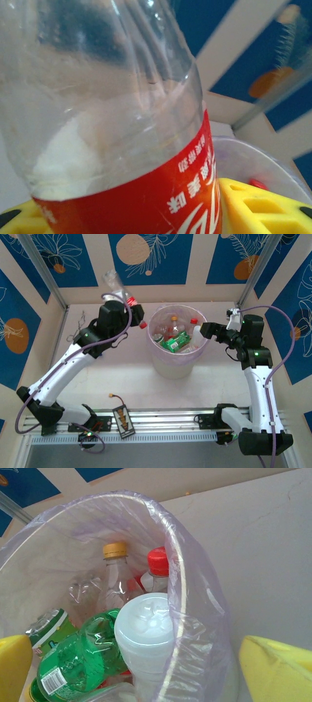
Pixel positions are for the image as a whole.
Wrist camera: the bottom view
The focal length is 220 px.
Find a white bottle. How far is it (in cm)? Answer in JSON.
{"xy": [144, 624], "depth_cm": 14.7}
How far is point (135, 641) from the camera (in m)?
0.140
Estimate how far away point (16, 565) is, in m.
0.278
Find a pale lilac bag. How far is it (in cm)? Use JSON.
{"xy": [201, 618], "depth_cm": 11.8}
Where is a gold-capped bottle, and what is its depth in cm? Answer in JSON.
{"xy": [114, 549], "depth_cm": 27.8}
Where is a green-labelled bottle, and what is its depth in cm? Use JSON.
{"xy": [75, 657], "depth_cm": 20.6}
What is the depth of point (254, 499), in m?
0.482
